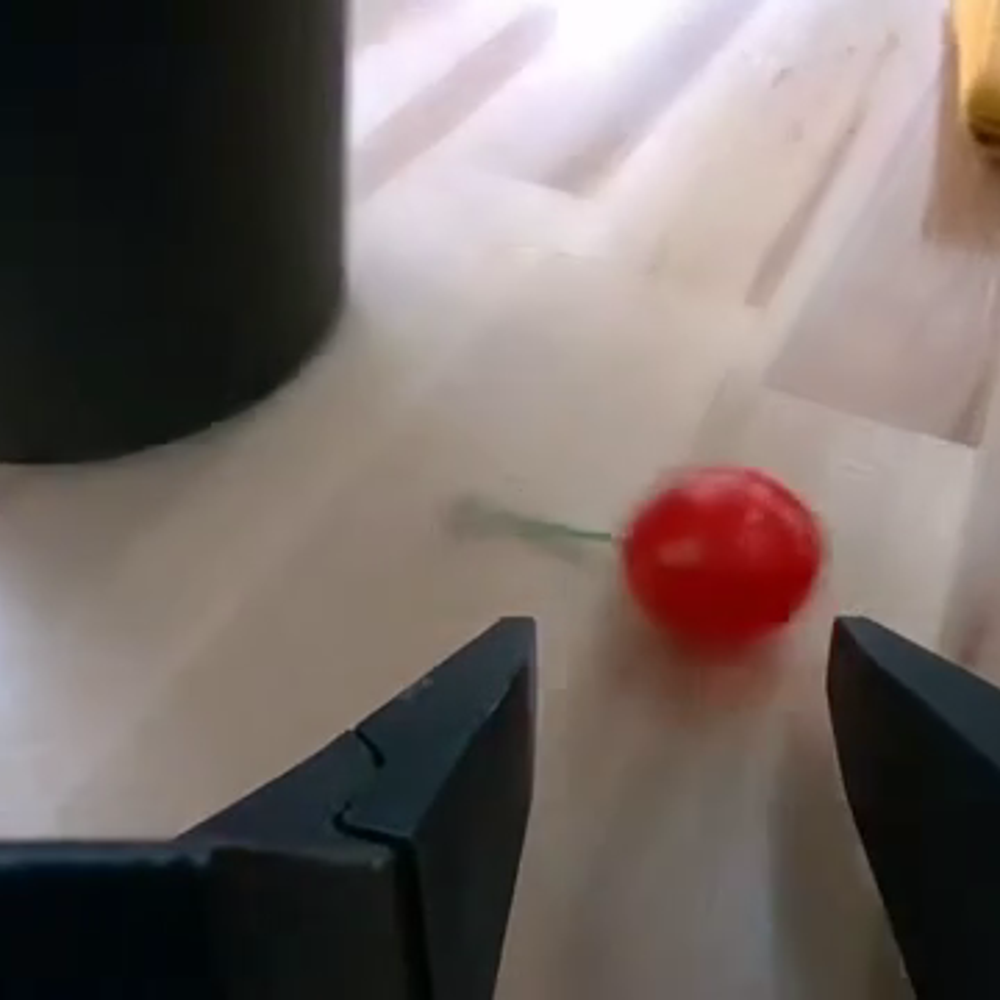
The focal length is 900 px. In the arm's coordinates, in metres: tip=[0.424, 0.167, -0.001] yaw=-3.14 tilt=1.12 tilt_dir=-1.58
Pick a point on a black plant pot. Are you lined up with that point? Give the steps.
Black plant pot: pixel (29, 226)
Spot straight below the gripper: (695, 698)
Gap right in the image ≈ -0.080 m
Gap up in the image ≈ 0.033 m
Image right, in the arm's axes = (cos(yaw), sin(yaw)) = (cos(-3.14), sin(-3.14)) = (-1.000, -0.002)
Image up, in the arm's axes = (-sin(yaw), cos(yaw)) = (0.002, -1.000)
Move = gap right × image right + gap up × image up = -0.080 × (-1.000, -0.002) + 0.033 × (0.002, -1.000) = (0.080, -0.033) m
New position = tip + move = (0.424, 0.167) + (0.080, -0.033) = (0.504, 0.134) m
Length of the move = √(0.080² + (-0.033)²) = 0.087 m
Lined up (within 0.02 m)? 0.087 ≥ 0.02, so no
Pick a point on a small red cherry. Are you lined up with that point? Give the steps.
Small red cherry: pixel (720, 556)
Spot straight below the gripper: (695, 698)
Gap right in the image ≈ 0.002 m
Gap up in the image ≈ 0.009 m
Image right, in the arm's axes = (cos(yaw), sin(yaw)) = (cos(-3.14), sin(-3.14)) = (-1.000, -0.002)
Image up, in the arm's axes = (-sin(yaw), cos(yaw)) = (0.002, -1.000)
Move = gap right × image right + gap up × image up = 0.002 × (-1.000, -0.002) + 0.009 × (0.002, -1.000) = (-0.002, -0.009) m
New position = tip + move = (0.424, 0.167) + (-0.002, -0.009) = (0.422, 0.158) m
Length of the move = √((-0.002)² + (-0.009)²) = 0.009 m
Lined up (within 0.02 m)? 0.009 < 0.02, so yes
